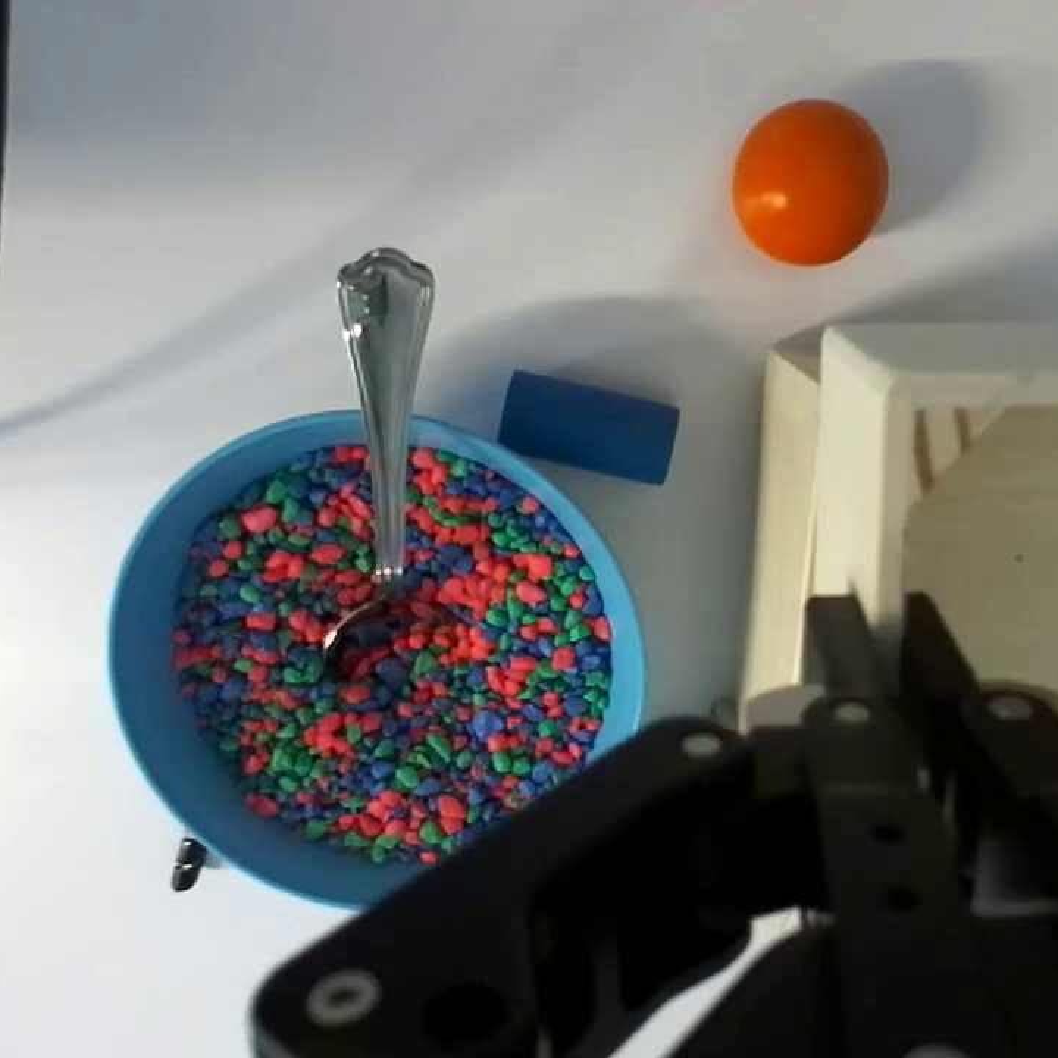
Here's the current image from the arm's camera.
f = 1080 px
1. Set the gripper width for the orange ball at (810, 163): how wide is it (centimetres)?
4.9
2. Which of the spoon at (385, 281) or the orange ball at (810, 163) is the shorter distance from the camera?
spoon
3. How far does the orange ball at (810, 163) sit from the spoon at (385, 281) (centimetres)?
14.5
